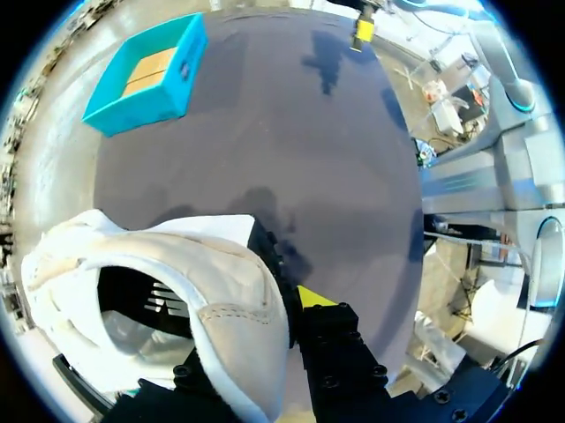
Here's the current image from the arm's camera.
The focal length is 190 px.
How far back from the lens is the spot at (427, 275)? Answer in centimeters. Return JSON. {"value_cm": 128.8}
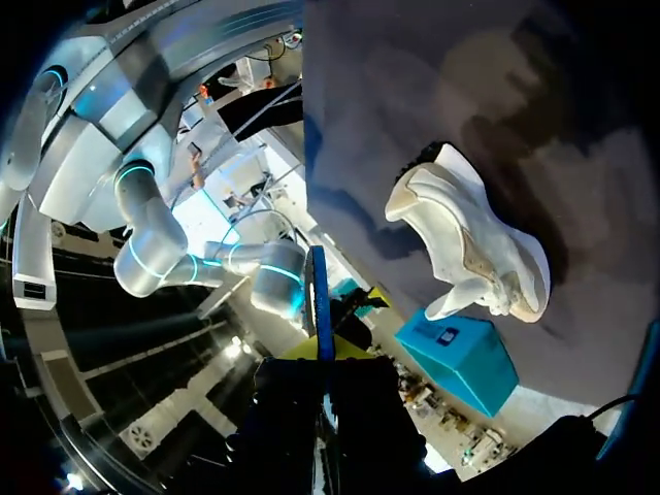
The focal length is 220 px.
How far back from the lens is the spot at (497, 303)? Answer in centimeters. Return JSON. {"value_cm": 19.9}
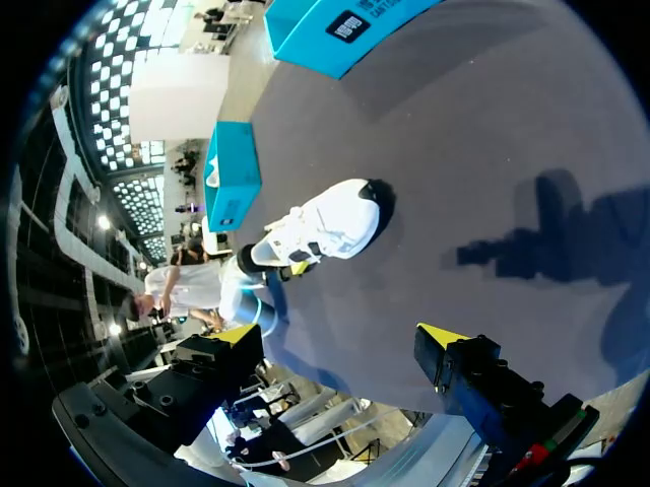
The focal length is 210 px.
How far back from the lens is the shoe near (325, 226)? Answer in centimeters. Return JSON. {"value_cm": 30.9}
